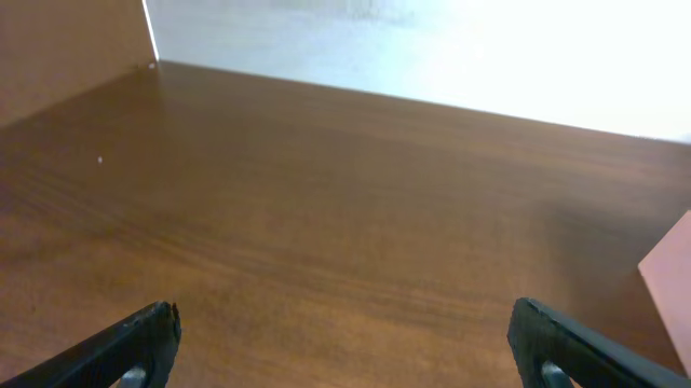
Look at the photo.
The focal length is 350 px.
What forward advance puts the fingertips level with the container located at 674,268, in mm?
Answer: The container located at 674,268 is 157 mm ahead.
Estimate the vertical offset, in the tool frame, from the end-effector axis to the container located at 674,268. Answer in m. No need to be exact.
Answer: The TCP, moving up or down in gripper coordinates to center on the container located at 674,268, needs to go 0.11 m down.
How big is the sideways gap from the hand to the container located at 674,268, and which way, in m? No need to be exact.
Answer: 0.27 m to the right to line up with the container located at 674,268.
